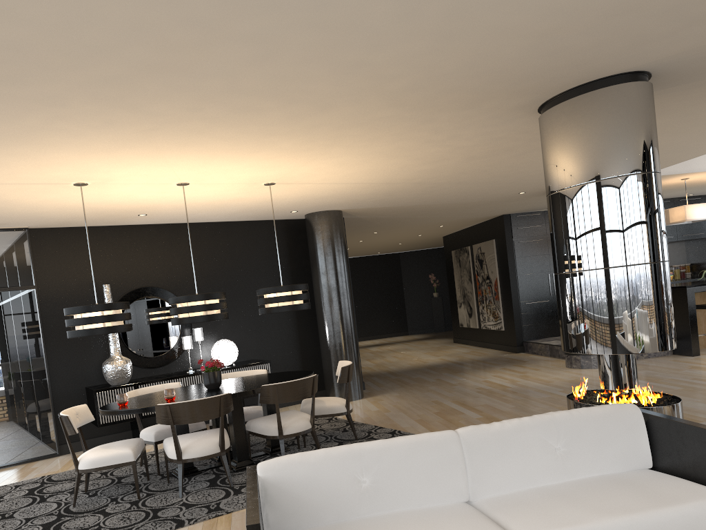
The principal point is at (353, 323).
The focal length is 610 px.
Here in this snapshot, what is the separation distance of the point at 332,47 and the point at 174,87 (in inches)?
36.3

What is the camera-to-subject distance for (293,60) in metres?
3.13

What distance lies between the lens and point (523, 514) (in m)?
2.56

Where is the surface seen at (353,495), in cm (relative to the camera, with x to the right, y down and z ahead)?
(0, 78, 277)

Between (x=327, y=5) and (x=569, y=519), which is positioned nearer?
(x=569, y=519)

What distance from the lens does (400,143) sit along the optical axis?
5.19 metres

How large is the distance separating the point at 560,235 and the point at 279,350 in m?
5.25

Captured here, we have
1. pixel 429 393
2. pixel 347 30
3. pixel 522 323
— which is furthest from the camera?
pixel 522 323

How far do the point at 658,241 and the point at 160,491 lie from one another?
14.3ft

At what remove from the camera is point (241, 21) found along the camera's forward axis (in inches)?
104

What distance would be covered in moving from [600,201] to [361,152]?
6.95ft

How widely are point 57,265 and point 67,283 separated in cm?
24

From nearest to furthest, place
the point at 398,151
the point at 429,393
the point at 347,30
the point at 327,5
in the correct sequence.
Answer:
the point at 327,5, the point at 347,30, the point at 398,151, the point at 429,393

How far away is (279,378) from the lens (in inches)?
238

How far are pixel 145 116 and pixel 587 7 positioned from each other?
8.33 ft

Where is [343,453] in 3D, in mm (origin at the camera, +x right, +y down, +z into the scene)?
(-46, 602, 2813)

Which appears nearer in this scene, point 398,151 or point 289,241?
point 398,151

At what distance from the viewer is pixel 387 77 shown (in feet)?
11.6

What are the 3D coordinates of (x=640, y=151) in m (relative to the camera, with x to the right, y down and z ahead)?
(1.88, -1.12, 3.98)

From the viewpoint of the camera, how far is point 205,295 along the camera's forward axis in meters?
5.58

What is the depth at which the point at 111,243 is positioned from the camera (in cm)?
769

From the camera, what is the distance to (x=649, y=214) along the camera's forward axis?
4.00 meters
